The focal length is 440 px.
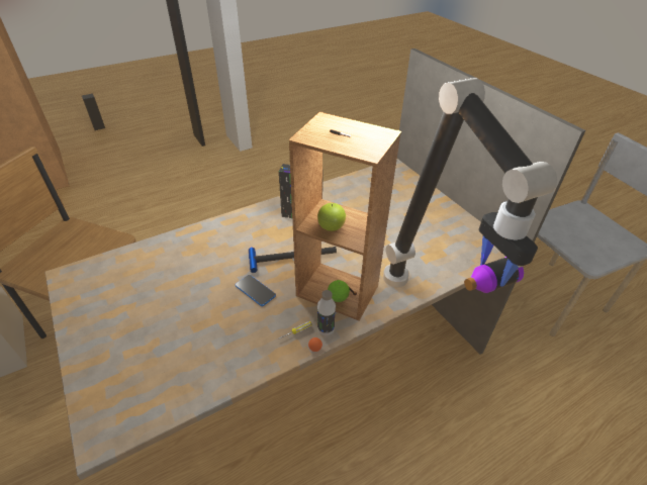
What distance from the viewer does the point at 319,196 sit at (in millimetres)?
1382

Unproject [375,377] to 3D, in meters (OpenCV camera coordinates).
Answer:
(0.241, 0.626, 2.018)

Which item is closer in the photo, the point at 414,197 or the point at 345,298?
the point at 414,197

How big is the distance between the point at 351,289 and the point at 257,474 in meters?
0.850

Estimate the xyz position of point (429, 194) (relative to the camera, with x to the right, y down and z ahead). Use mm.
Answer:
(296, -134, 1218)

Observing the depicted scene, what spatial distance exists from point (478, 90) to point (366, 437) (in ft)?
4.713

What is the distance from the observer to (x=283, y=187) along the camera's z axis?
170.9 cm

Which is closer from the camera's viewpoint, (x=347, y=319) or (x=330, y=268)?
(x=347, y=319)

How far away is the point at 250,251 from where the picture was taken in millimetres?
1625

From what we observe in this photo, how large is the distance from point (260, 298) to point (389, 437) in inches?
33.89

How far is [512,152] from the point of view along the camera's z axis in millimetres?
888

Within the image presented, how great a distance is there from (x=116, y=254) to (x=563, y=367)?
2.045 metres

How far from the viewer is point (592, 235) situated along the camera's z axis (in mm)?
2076

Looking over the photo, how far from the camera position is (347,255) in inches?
65.05

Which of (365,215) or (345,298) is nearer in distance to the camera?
(365,215)

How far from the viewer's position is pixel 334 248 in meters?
1.643

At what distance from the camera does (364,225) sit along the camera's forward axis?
4.291ft
